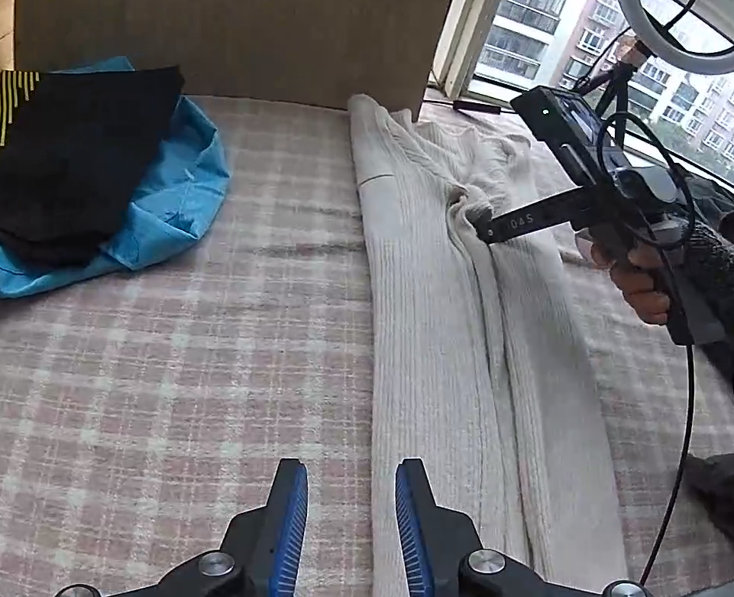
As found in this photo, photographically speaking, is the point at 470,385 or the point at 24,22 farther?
the point at 24,22

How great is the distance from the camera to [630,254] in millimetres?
283

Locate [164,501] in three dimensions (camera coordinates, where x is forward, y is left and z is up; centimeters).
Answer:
(23.7, 11.8, -11.6)

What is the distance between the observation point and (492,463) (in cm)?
27.3

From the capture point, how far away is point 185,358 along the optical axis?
301mm

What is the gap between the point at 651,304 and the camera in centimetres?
28.6

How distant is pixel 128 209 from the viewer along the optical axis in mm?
338

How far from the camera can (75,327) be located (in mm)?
295

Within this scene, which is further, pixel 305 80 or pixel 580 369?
pixel 305 80

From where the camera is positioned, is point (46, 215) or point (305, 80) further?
point (305, 80)

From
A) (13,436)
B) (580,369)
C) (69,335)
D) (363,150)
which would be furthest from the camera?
(363,150)

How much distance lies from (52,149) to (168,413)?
0.274 metres

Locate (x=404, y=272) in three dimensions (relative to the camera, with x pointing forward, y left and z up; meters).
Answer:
(0.361, -0.029, 0.020)

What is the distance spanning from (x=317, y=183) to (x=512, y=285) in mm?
210

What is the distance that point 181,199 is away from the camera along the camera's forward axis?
1.228 ft

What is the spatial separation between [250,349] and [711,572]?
418 mm

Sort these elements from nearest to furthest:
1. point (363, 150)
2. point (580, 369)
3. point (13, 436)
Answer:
point (13, 436), point (580, 369), point (363, 150)

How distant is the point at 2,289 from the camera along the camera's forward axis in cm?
26.9

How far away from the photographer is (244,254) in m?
0.373

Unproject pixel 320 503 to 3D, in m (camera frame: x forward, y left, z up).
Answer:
(0.259, 0.027, -0.120)

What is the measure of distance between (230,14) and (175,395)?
44.7cm

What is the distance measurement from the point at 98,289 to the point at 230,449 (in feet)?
0.548

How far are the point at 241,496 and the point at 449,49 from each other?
0.647 metres
